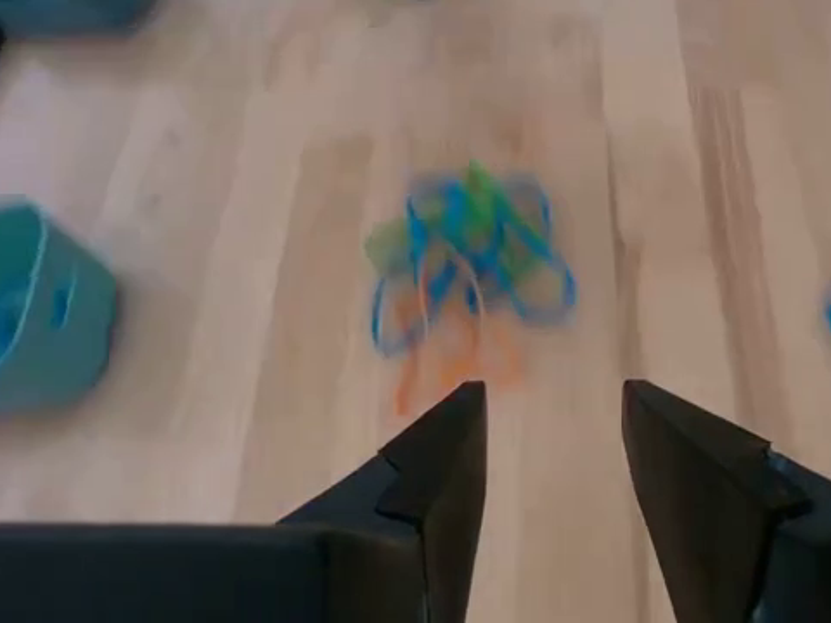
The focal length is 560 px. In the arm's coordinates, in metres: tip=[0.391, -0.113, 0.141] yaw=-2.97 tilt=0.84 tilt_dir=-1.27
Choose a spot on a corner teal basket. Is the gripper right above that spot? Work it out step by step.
Corner teal basket: at (18, 345)
Where the gripper would land: (577, 521)
Gap right in the image: about -0.254 m
Gap up in the image: about 0.075 m
Image right, in the arm's axes = (cos(yaw), sin(yaw)) = (cos(-2.97), sin(-2.97)) = (-0.985, -0.171)
Image up, in the arm's axes = (-sin(yaw), cos(yaw)) = (0.171, -0.985)
Move = gap right * image right + gap up * image up = -0.254 * (-0.985, -0.171) + 0.075 * (0.171, -0.985) = (0.263, -0.030) m
Goal = tip + move = (0.391, -0.113) + (0.263, -0.030) = (0.654, -0.143) m
Length of the move = sqrt(0.263^2 + (-0.030)^2) = 0.265 m
Lined up (within 0.02 m)? 0.265 >= 0.02, so no
